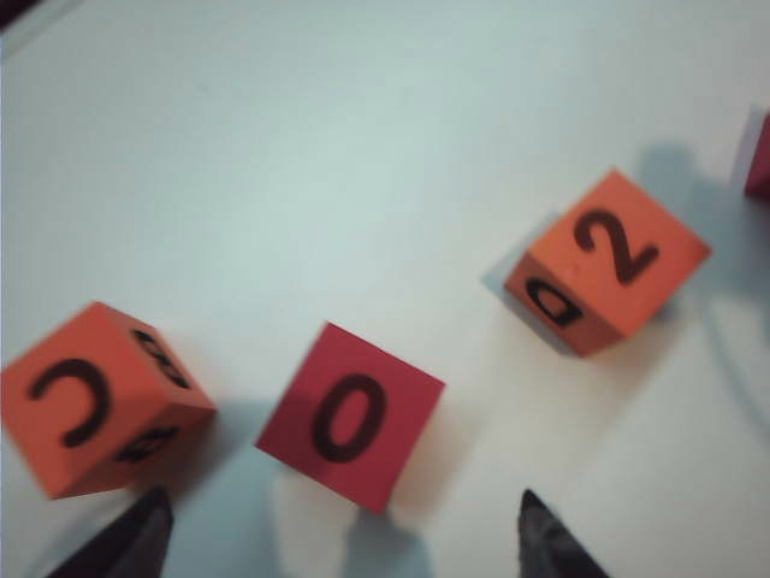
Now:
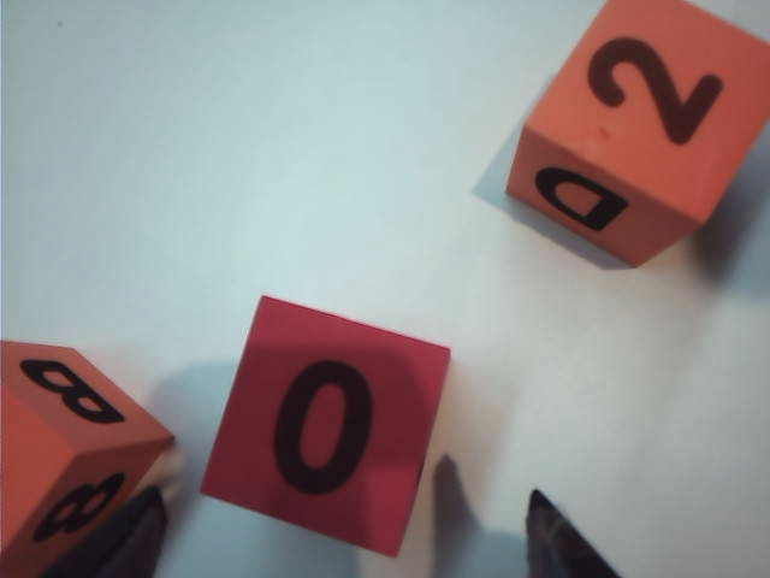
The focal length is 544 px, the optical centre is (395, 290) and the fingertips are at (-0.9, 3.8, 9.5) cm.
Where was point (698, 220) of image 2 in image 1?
[625, 336]
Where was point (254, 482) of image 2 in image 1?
[293, 445]
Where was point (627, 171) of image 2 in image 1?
[586, 295]
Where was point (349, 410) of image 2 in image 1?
[369, 410]
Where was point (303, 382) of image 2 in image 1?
[341, 385]
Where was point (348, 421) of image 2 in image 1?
[366, 418]
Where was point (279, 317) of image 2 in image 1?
[335, 338]
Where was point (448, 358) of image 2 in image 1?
[444, 391]
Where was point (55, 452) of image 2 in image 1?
[154, 397]
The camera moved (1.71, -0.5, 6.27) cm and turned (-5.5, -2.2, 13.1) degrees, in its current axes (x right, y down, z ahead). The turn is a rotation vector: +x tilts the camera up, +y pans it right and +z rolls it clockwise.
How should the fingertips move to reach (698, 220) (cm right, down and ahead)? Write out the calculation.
In image 1: (625, 336)
Lens distortion: small
Corrected for the turn = (625, 336) rotated by (5.5, 2.2, -13.1) degrees = (649, 228)
Disparity in x = 649 - 698 = -49 px
Pixels from centre = 649 - 395 = 254 px
Depth = (focal length * move right - pixels from centre * move ahead) / disparity = (544 * 1.71 - 254 * 6.27) / (-49) = (930.24 - 1592.58) / (-49) = -662.34 / (-49) = 13.5 cm
Right of the camera = (x - centre x) * depth / focal length = (698 - 395) * 13.5 / 544 = 7.5 cm
Down from the camera = (y - centre y) * depth / focal length = (220 - 290) * 13.5 / 544 = -1.7 cm
From the fingertips = (right, down, depth) - fingertips = (7.5, -1.7, 13.5) - (-0.9, 3.8, 9.5) = (8.4, -5.5, 4.0) cm
Would closing now pinch that exact spot? no
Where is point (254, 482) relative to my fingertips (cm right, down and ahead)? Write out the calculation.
In image 1: (293, 445)
Lens distortion: small
Corrected for the turn = (293, 445) rotated by (5.5, 2.2, -13.1) degrees = (347, 406)
Disparity in x = 347 - 254 = 93 px
Pixels from centre = 347 - 395 = -48 px
Depth = (focal length * move right - pixels from centre * move ahead) / disparity = (544 * 1.71 - (-48) * 6.27) / 93 = (930.24 - (-300.96)) / 93 = 1231.2 / 93 = 13.2 cm
Right of the camera = (x - centre x) * depth / focal length = (254 - 395) * 13.2 / 544 = -3.4 cm
Down from the camera = (y - centre y) * depth / focal length = (482 - 290) * 13.2 / 544 = 4.7 cm
From the fingertips = (right, down, depth) - fingertips = (-3.4, 4.7, 13.2) - (-0.9, 3.8, 9.5) = (-2.5, 0.9, 3.7) cm
Would closing now pinch that exact spot? no
